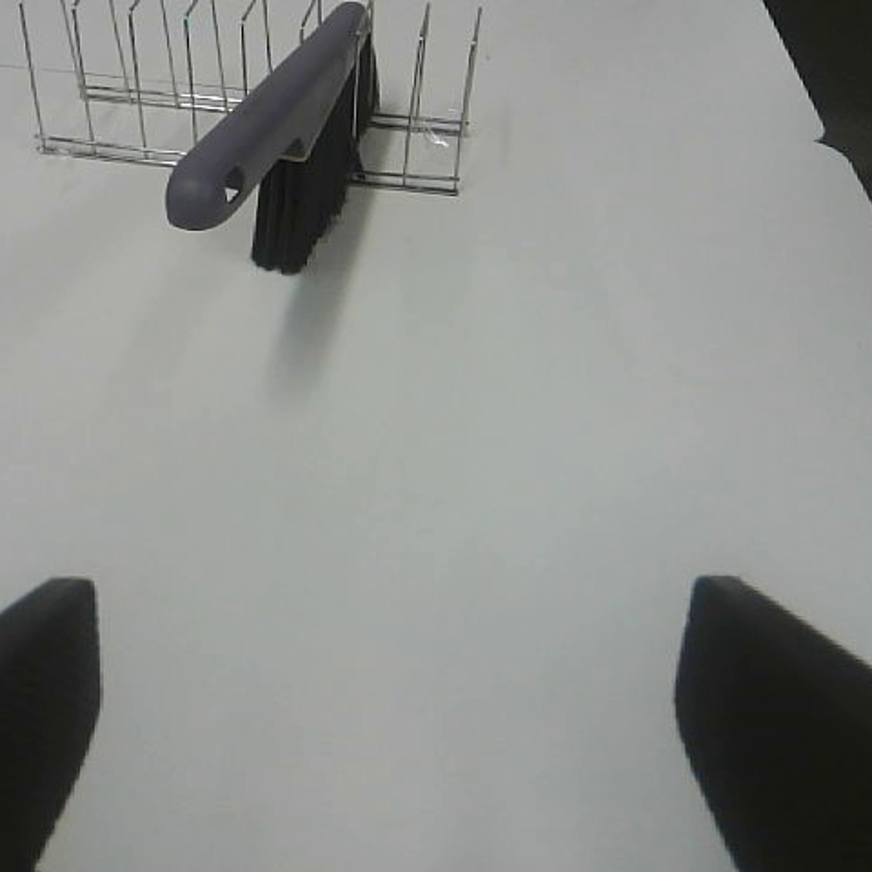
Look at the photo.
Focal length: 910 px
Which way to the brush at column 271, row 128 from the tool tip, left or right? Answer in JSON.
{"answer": "left"}
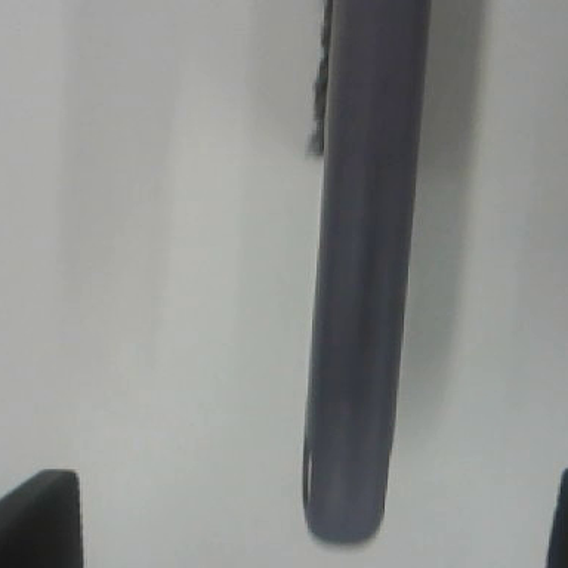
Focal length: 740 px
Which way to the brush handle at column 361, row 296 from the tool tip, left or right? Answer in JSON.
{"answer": "right"}
